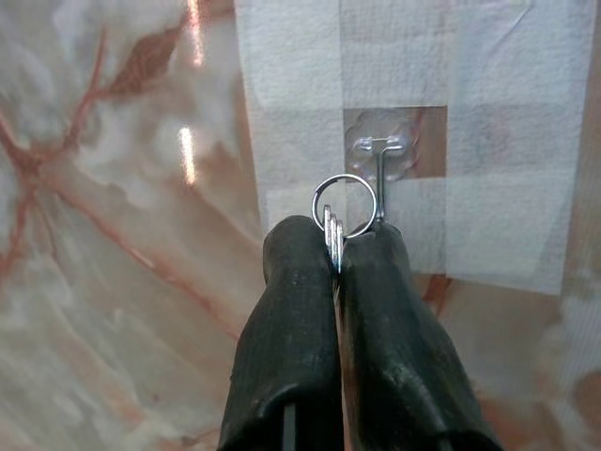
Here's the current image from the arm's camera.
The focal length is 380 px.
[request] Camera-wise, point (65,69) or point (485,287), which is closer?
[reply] point (485,287)
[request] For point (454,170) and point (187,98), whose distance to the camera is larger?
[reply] point (187,98)
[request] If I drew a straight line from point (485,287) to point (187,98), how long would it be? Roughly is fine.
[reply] 12 cm
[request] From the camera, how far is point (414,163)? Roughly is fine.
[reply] 11 cm
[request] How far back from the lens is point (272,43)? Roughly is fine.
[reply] 11 cm
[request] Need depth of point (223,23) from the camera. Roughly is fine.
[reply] 12 cm
